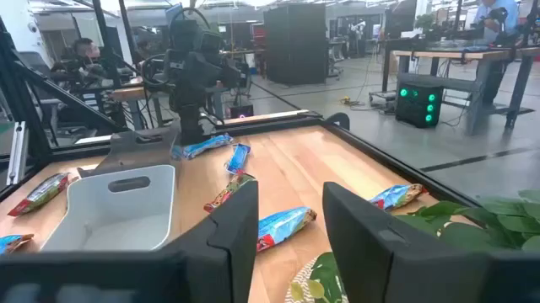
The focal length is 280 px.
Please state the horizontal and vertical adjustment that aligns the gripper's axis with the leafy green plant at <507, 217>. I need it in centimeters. 13.4 centimeters right / 4.0 centimeters down
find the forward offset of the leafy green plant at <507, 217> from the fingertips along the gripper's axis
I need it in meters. about 0.046 meters
